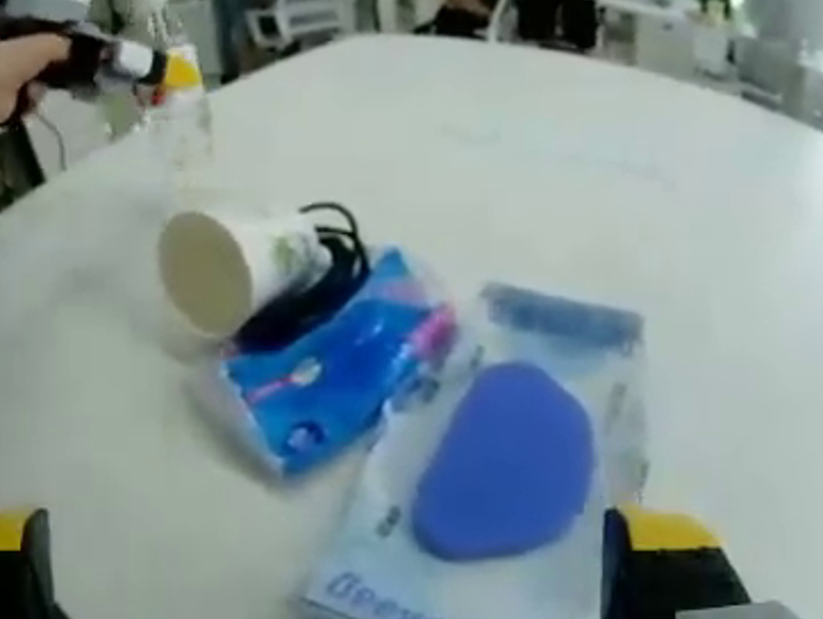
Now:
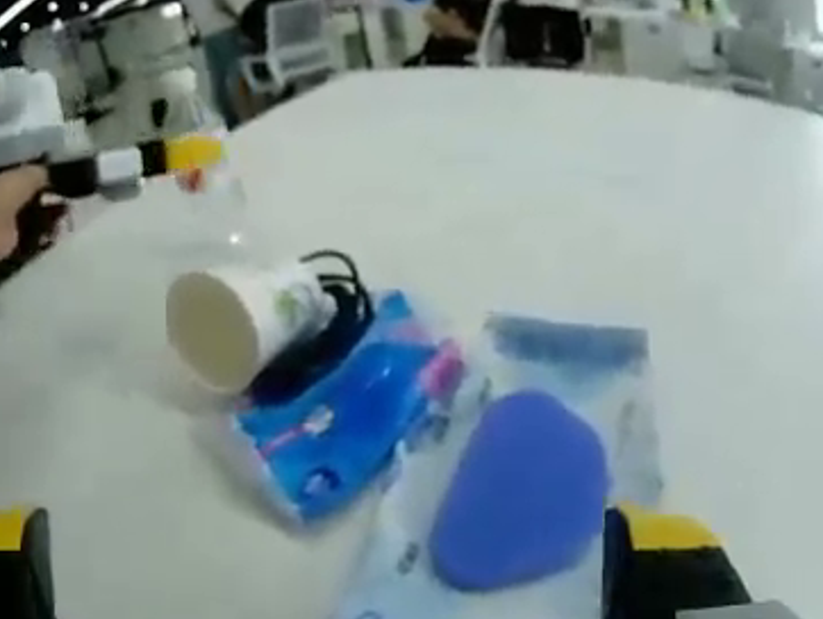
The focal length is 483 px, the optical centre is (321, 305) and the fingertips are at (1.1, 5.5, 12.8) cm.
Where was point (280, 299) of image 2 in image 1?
[276, 246]
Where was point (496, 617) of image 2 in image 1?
[476, 589]
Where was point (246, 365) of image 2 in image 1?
[237, 311]
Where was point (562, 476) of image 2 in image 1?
[548, 452]
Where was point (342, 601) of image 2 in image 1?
[320, 562]
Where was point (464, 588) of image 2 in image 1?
[445, 557]
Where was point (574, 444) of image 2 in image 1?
[561, 421]
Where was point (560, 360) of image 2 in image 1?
[553, 335]
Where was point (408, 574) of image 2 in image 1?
[388, 538]
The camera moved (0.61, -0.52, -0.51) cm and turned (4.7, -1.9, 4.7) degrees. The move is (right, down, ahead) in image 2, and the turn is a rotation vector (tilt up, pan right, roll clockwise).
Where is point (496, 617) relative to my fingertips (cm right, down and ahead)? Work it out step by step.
Same point in image 1: (476, 589)
Lens distortion: too large to triangulate
Depth: about 15.5 cm
Right of the camera: about 7.1 cm
Down from the camera: about 12.6 cm
From the fingertips = (right, down, depth) - fingertips = (7.1, 12.6, 15.5) - (1.1, 5.5, 12.8) = (6.0, 7.1, 2.7) cm
Between the fingers? no
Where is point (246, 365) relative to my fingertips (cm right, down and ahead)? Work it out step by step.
Same point in image 1: (237, 311)
Lens distortion: small
With the camera's turn undone = (237, 311) rotated by (-4.7, 1.9, -4.7) degrees = (255, 357)
Parallax in x = 255 - 246 = 9 px, too small to triangulate
Depth: about 25.7 cm
Right of the camera = (x - centre x) * depth / focal length = (246 - 321) * 25.7 / 483 = -4.0 cm
Down from the camera = (y - centre y) * depth / focal length = (365 - 305) * 25.7 / 483 = 3.2 cm
From the fingertips = (right, down, depth) - fingertips = (-4.0, 3.2, 25.7) - (1.1, 5.5, 12.8) = (-5.1, -2.3, 12.9) cm
Between the fingers? no
